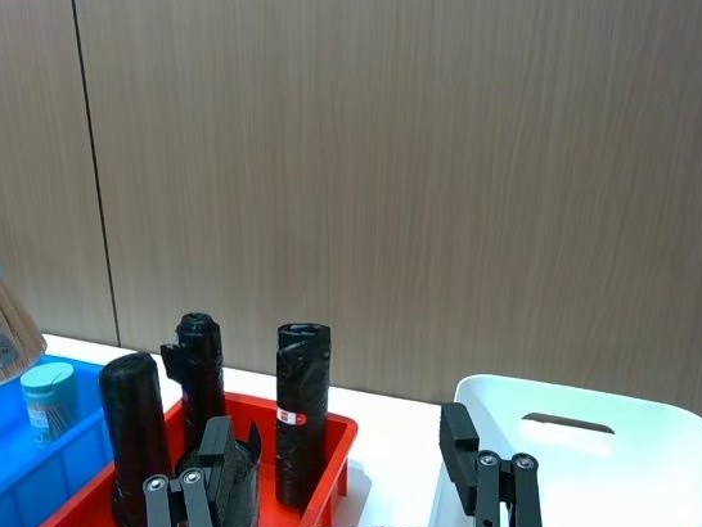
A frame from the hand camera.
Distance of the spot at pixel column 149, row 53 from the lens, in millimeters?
586 millimeters
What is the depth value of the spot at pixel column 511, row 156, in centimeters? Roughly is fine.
52 centimeters
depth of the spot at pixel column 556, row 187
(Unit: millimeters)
514 millimeters
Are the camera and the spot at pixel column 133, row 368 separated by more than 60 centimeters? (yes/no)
no
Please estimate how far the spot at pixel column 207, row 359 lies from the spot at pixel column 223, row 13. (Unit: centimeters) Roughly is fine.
38 centimeters
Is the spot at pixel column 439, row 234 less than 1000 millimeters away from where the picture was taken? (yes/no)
yes
